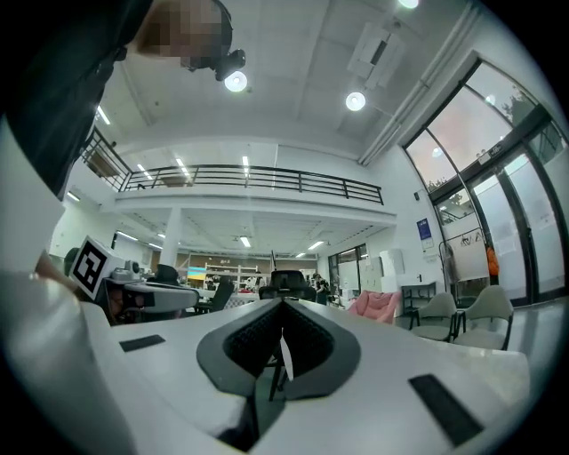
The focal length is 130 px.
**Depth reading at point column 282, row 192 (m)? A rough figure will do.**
2.8 m

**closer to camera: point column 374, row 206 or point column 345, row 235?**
point column 374, row 206

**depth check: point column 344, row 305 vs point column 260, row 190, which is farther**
point column 344, row 305

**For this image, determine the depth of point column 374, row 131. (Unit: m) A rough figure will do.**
3.4 m

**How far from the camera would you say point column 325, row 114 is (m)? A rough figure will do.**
3.4 m

